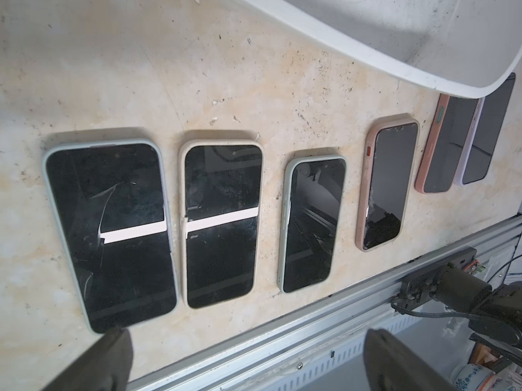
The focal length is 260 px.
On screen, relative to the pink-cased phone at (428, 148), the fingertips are lower.
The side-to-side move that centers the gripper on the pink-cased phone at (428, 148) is 24.5 centimeters to the right.
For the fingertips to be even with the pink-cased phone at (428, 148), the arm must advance 25.5 centimeters.
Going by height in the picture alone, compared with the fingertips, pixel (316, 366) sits lower.
